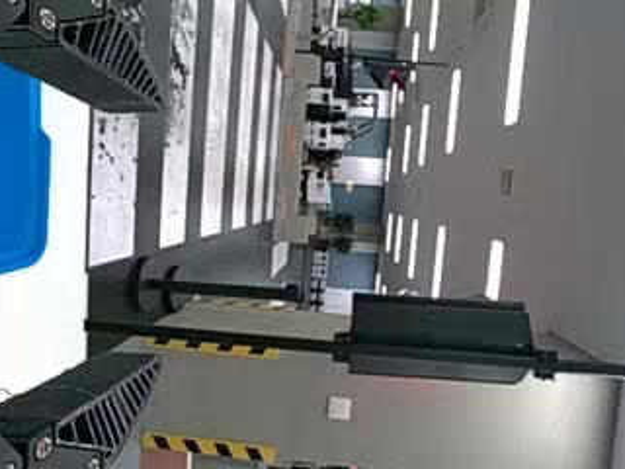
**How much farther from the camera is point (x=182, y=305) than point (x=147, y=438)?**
0.46 m

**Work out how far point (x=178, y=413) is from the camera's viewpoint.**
2.48 m

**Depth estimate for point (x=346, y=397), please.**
2.41 m

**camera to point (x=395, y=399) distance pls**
2.42 m

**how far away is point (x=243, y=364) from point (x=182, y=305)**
0.76 m

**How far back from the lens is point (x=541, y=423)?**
2.33 m

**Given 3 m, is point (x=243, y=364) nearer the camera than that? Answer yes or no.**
yes

